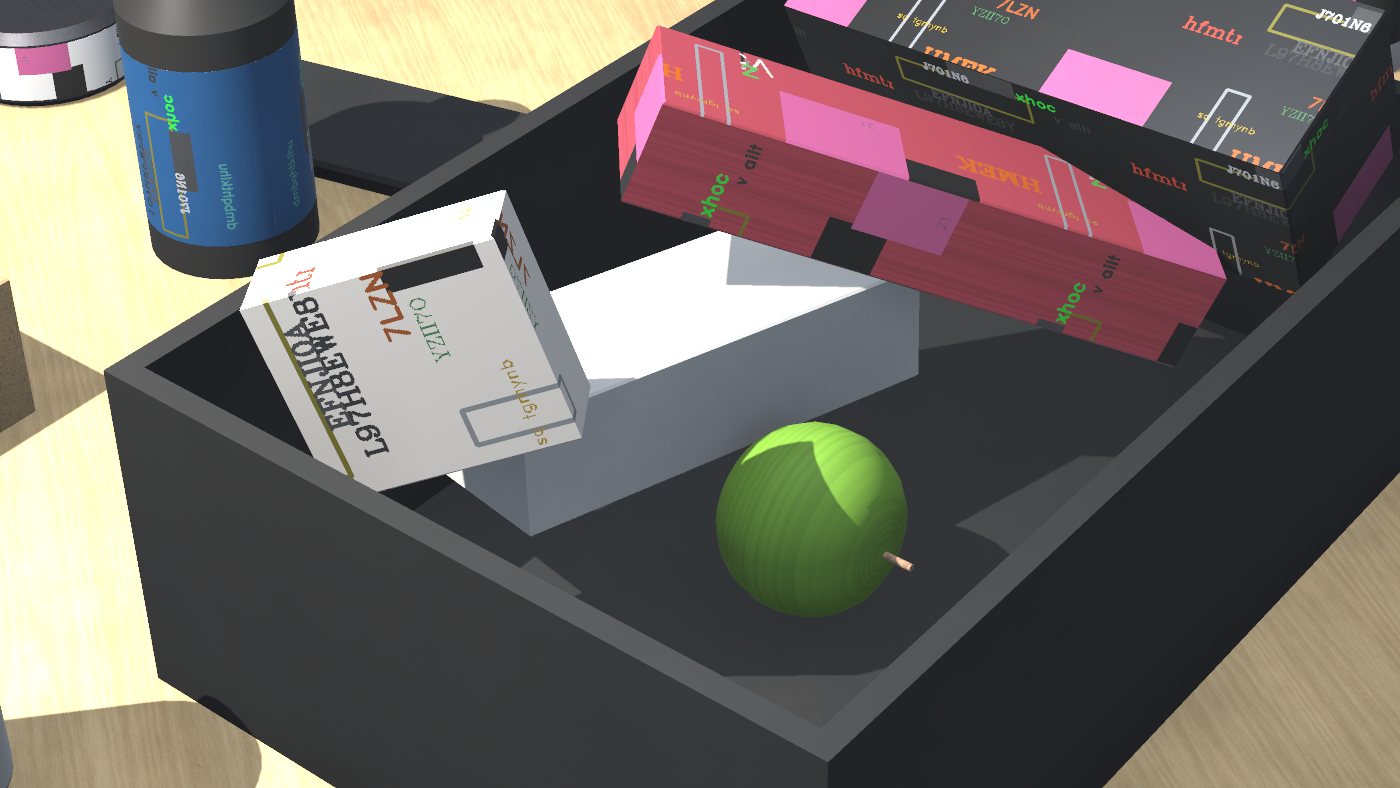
Depth of the box at column 906, row 198 from the viewer (centimeters)? Return JSON.
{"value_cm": 82.8}
What is the distance between the spot at column 498, row 318 and the box at column 906, row 198, measured point to point (centimeters)? Return JSON.
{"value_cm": 15.5}
Check if the spot at column 1110, row 175 is closer to camera than the spot at column 329, row 537. Return JSON.
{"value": false}
